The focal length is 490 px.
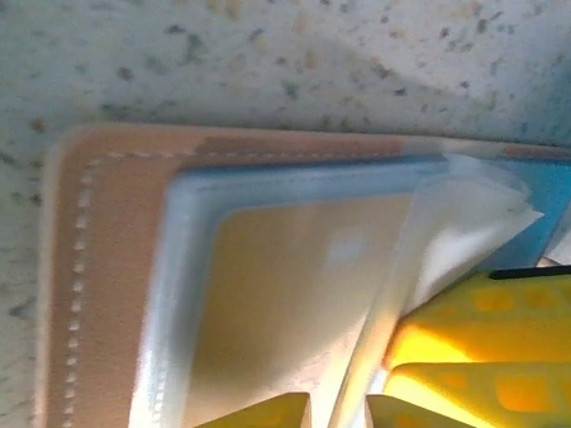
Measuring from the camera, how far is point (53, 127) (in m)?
0.058

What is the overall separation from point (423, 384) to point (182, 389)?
0.051 metres

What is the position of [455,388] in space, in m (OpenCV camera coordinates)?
(0.036, 0.037, 0.099)

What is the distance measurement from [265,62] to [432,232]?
0.208 feet

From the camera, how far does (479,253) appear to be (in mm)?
137

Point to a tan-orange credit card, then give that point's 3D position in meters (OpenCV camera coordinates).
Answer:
[280, 303], at (-0.001, 0.016, 0.091)

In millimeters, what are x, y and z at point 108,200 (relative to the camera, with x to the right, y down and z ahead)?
(-22, -2, 65)

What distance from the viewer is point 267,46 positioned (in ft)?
0.230

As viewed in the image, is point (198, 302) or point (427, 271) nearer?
point (198, 302)

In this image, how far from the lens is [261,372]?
0.096 metres

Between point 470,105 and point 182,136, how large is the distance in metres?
0.069

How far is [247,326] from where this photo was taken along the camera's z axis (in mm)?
88

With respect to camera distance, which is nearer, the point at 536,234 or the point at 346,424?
the point at 346,424

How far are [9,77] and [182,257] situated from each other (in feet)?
0.104

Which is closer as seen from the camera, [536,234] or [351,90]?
[351,90]

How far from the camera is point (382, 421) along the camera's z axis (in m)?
0.075

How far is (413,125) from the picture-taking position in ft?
0.321

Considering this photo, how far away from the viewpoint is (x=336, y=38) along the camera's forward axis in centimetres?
7.6
